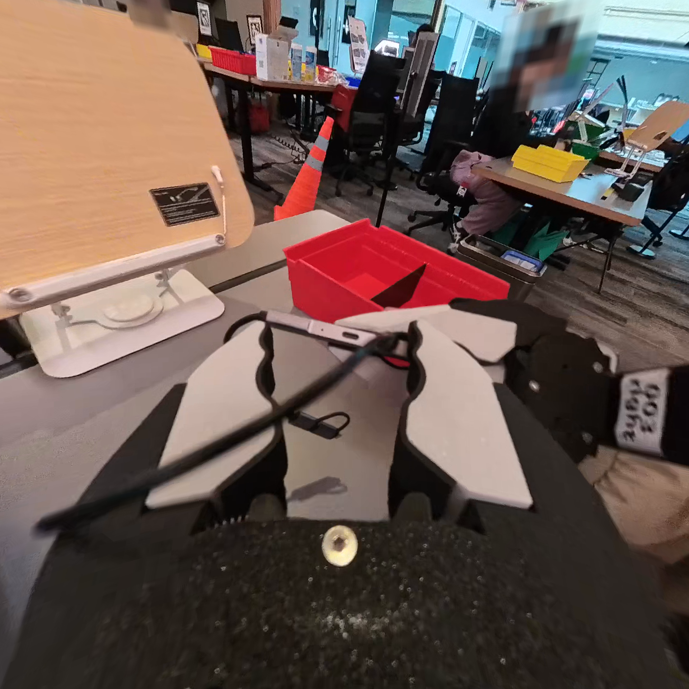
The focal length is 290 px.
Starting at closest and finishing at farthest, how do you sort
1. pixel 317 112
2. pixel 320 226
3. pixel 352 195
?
pixel 320 226, pixel 352 195, pixel 317 112

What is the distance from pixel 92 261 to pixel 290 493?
12.06 inches

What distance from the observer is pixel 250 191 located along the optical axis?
2617 mm

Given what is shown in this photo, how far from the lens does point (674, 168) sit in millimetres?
2566

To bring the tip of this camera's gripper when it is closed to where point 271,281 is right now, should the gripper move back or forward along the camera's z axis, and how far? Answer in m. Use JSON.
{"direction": "forward", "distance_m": 0.396}

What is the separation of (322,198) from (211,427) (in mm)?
3023

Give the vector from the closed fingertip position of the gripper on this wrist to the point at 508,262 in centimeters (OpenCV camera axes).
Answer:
(80.8, -39.5, 127.9)

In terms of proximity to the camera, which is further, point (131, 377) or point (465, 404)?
point (131, 377)

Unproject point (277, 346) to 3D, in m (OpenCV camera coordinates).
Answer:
(-0.099, 0.002, 0.427)

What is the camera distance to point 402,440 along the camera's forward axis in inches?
2.81

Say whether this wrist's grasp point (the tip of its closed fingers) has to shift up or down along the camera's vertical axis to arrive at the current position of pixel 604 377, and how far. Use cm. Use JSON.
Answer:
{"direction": "down", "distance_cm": 2.9}

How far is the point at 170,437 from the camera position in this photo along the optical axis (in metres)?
0.072

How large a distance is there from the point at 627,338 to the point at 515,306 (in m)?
2.306

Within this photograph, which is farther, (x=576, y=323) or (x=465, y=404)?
(x=576, y=323)

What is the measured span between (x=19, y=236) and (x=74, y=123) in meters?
0.118

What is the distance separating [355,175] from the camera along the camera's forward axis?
331.4 cm

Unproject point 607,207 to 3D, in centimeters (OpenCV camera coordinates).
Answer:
(111.4, -57.8, 122.4)

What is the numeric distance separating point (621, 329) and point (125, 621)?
2.562 metres

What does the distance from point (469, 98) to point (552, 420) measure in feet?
8.690

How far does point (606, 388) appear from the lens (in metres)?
0.166

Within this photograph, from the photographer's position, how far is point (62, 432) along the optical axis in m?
0.299

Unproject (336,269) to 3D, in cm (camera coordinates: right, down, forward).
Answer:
(-1.5, -14.1, 54.5)

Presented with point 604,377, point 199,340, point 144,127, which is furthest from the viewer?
point 199,340

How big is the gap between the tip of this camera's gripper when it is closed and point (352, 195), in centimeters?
316.5

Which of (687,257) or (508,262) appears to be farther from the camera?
(687,257)

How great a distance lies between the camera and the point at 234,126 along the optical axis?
416.3 cm

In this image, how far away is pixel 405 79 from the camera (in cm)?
247.5
